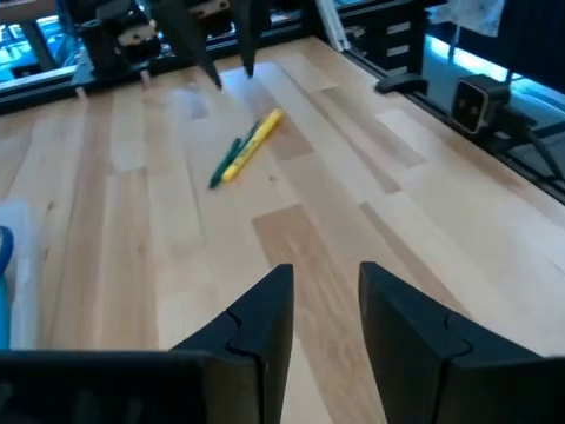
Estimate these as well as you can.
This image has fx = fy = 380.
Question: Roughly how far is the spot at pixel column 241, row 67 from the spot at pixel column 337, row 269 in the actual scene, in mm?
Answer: Straight line: 456mm.

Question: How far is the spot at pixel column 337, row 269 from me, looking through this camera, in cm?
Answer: Its depth is about 27.9cm.

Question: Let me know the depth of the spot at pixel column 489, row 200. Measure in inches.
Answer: It's about 12.2in away.

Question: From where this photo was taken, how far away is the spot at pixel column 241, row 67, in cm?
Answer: About 62.6cm from the camera.

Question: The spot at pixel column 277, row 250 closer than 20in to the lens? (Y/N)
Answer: Y.

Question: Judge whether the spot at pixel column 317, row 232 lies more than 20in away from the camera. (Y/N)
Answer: N.

